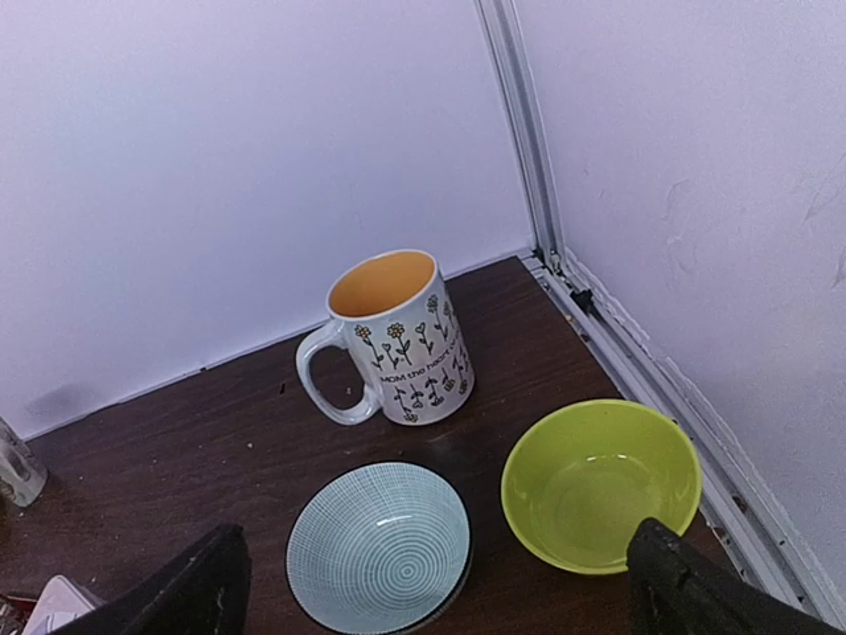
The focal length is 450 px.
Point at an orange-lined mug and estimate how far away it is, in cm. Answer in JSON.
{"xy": [394, 323], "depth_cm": 29.5}
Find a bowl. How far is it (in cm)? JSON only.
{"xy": [377, 562], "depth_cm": 25.2}
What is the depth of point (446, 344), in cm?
32.5
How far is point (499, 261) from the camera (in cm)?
53.7
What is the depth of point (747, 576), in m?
0.19
